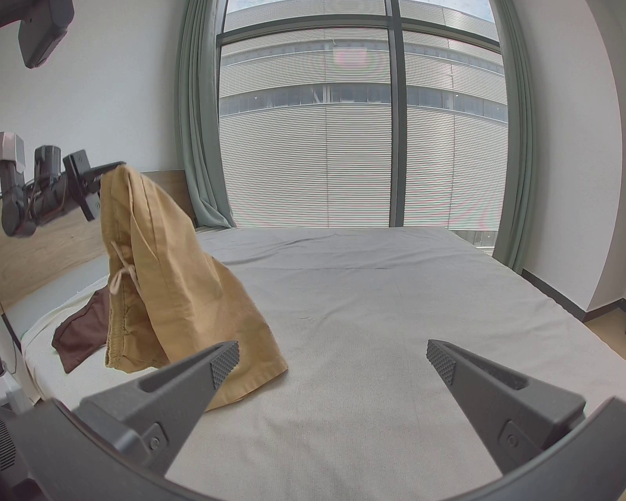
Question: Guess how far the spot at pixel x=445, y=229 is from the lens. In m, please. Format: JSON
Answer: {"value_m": 1.28}

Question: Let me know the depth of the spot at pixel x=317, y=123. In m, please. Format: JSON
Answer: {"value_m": 1.34}

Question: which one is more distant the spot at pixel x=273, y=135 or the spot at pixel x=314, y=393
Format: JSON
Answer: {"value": "spot at pixel x=273, y=135"}

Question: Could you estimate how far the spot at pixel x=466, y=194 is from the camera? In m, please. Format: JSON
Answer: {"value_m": 1.27}

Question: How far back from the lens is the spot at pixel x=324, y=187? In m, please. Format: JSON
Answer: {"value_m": 1.49}

